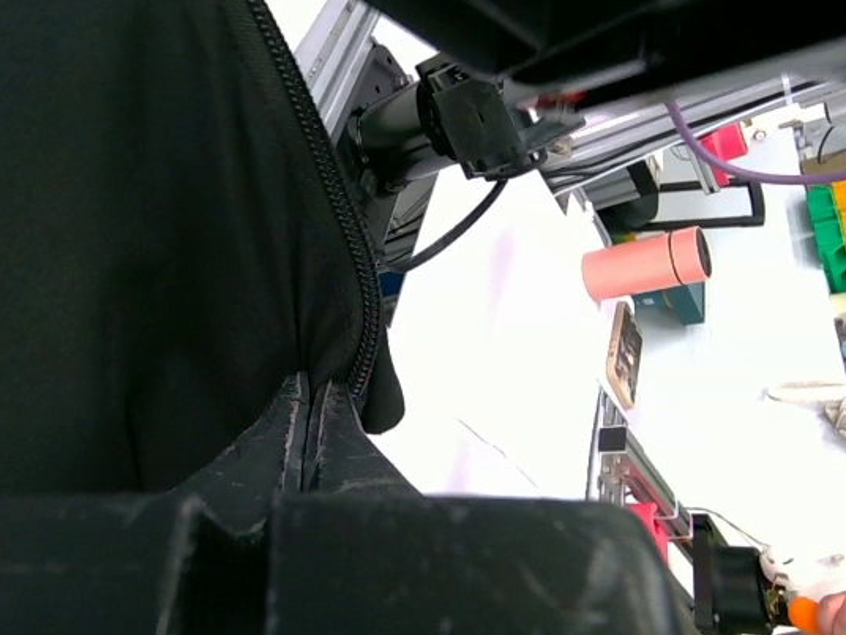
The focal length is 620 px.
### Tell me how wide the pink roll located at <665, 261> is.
about 6.3 cm

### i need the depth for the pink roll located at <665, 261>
about 72.1 cm

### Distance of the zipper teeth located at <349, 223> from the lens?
about 13.8 cm

